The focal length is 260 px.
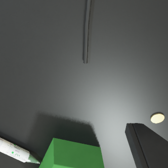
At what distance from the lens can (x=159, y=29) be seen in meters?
0.310

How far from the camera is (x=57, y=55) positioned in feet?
1.037

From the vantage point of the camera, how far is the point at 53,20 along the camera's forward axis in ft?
0.939

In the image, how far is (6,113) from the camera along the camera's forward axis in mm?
367

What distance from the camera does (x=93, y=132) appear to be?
1.342 feet

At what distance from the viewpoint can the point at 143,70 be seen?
0.345 metres

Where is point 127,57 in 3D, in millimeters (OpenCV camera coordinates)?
(52, -32, 329)

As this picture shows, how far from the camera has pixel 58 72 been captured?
1.088ft

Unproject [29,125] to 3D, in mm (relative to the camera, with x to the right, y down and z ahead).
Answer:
(-82, 62, 386)

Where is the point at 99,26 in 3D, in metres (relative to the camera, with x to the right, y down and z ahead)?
(0.017, -0.065, 0.298)

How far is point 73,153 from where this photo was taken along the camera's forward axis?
40.0 centimetres

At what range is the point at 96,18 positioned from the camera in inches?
11.48
